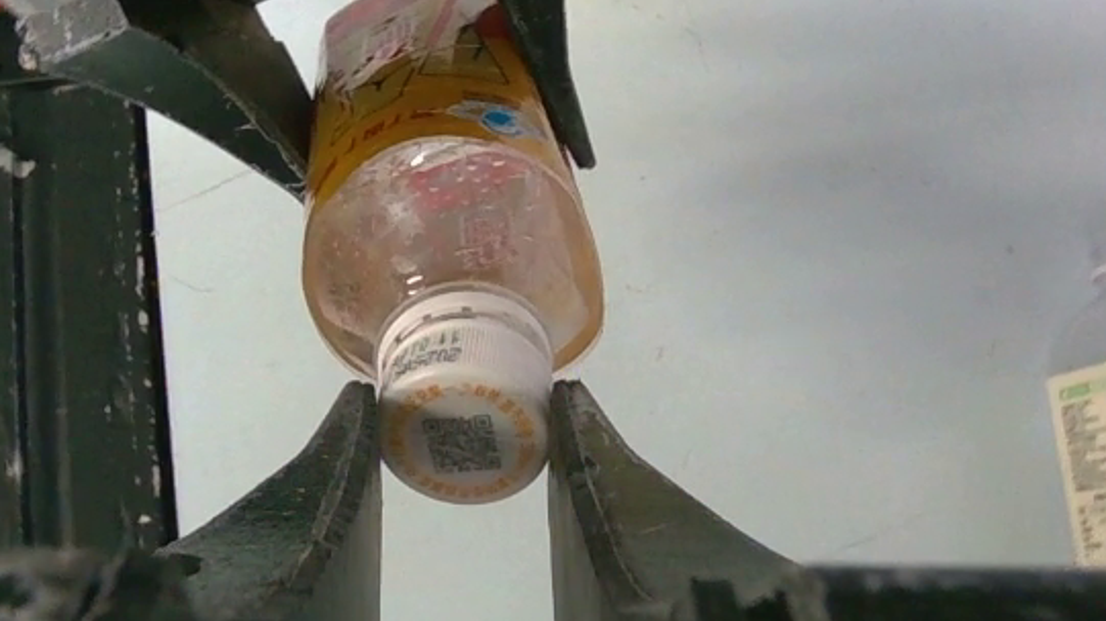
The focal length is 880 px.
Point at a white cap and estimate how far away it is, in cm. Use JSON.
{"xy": [463, 352], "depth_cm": 13.6}
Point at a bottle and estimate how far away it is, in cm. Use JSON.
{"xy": [450, 254], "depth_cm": 16.5}
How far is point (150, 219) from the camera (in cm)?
44.3
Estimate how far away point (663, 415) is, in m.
0.436
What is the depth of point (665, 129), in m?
0.484
